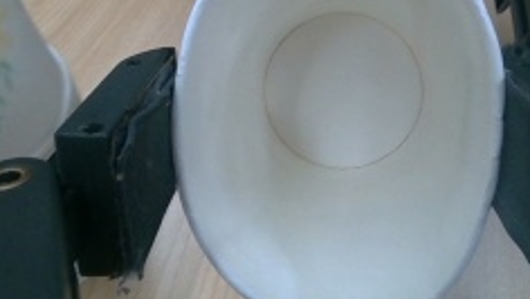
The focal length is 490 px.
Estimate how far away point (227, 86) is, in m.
0.115
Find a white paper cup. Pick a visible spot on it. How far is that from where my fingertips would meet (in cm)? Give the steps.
Where the fingertips would meet: at (335, 122), depth: about 11.4 cm
White paper cup: at (337, 82), depth: about 14.0 cm
Ahead = object depth - fingertip depth = 14.0 - 11.4 = 2.6 cm
Right of the fingertips: about 0.3 cm
Down from the fingertips: about -1.0 cm
Distance = sqrt(ahead^2 + right^2 + down^2) = sqrt(2.6^2 + 0.3^2 + (-1.0)^2) = 2.8 cm
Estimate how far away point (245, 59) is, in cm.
12.1
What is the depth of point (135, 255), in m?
0.079
